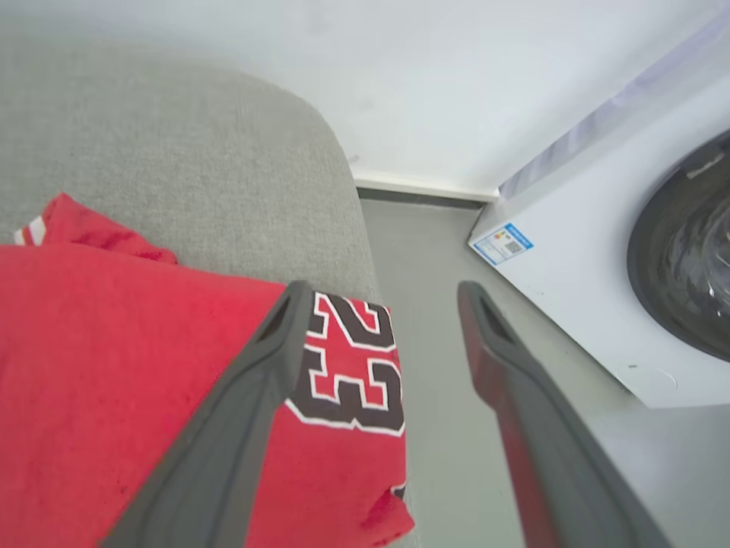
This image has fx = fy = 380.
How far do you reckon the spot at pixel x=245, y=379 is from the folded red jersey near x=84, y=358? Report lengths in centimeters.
About 10.9 centimeters.
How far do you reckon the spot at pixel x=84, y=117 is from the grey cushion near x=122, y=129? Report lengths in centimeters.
About 2.0 centimeters.
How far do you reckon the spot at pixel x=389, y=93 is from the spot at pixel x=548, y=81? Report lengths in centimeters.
About 23.1 centimeters.
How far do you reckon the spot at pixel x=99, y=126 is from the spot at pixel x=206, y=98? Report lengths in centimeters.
About 7.4 centimeters.
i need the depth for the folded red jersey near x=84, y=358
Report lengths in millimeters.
About 145 millimeters.
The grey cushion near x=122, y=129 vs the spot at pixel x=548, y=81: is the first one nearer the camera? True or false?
True.
